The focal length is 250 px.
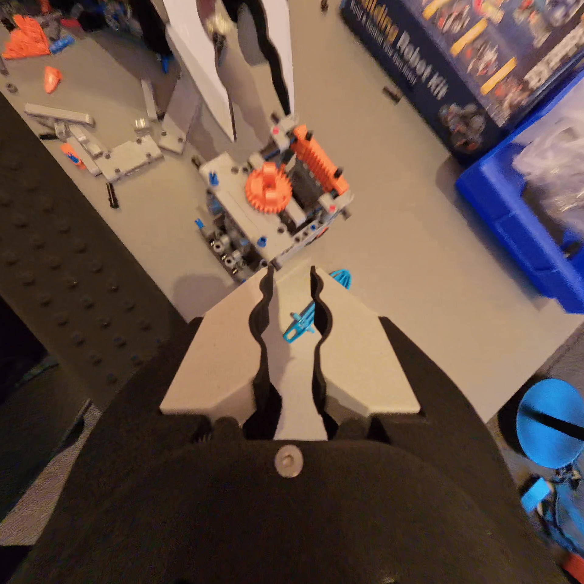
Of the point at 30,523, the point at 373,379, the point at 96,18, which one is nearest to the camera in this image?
the point at 373,379

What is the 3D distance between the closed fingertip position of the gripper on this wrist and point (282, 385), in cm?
15.3

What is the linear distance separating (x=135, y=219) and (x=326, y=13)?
0.317 meters

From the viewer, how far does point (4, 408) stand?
289 mm

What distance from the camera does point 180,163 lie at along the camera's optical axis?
0.250m

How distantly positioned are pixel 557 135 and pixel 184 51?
1.280 feet

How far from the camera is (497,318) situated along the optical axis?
0.974 ft

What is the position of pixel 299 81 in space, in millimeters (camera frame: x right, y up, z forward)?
(8, 234, 273)

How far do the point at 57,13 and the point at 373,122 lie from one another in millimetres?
327

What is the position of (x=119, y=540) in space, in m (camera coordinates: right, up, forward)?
(-0.028, -0.040, 0.040)

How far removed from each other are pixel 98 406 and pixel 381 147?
1.272ft

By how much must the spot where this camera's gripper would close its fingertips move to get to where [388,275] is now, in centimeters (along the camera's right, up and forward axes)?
(10.9, 0.4, 12.6)

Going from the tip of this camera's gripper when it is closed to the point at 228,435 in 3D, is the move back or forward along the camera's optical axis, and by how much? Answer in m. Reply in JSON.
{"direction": "back", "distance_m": 0.096}

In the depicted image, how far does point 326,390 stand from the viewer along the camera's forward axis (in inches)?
2.80

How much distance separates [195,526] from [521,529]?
0.058m

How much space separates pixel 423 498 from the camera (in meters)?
0.045

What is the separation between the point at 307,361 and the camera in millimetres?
261

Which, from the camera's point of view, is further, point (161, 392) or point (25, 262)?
point (25, 262)

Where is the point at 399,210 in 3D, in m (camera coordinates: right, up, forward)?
(0.125, 0.095, 0.285)

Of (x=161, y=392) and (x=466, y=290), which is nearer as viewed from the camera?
(x=161, y=392)

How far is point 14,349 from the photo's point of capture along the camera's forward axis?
28.6 cm

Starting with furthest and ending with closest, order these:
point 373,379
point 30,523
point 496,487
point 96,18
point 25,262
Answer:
point 30,523 → point 96,18 → point 25,262 → point 373,379 → point 496,487

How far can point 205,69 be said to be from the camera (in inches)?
6.26

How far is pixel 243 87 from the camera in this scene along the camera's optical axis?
0.263 metres

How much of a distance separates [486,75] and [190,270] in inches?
13.72

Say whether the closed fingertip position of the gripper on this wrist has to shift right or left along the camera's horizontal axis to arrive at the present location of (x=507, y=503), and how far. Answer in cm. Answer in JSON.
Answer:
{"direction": "right", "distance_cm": 4.1}

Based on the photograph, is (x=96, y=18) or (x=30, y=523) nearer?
(x=96, y=18)
